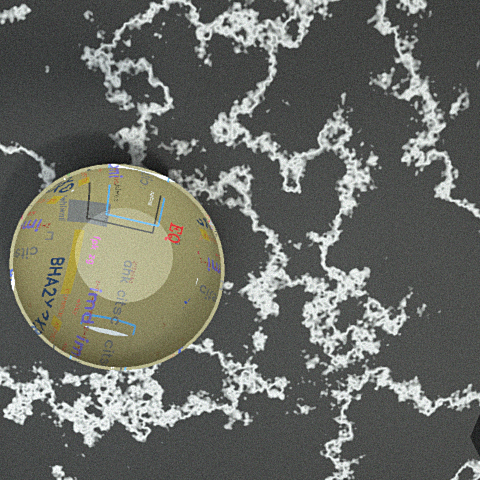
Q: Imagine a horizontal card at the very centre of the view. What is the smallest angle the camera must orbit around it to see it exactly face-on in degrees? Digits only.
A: 14
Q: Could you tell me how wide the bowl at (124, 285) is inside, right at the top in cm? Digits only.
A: 9.1
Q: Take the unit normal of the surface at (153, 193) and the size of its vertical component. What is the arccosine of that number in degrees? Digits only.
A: 46
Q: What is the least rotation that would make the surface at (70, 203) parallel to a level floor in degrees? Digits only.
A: 46
